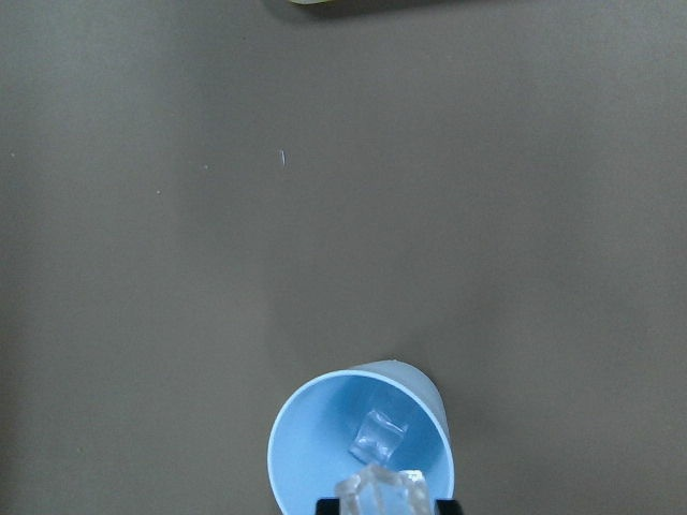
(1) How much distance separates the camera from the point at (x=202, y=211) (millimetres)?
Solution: 314 mm
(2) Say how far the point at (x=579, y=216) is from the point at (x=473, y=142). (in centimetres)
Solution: 6.7 cm
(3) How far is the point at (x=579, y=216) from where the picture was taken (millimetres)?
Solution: 254 mm
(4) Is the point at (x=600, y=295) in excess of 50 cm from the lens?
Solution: no
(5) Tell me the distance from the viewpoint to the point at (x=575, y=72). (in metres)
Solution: 0.256 m
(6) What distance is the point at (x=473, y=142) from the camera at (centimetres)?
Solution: 26.9 cm
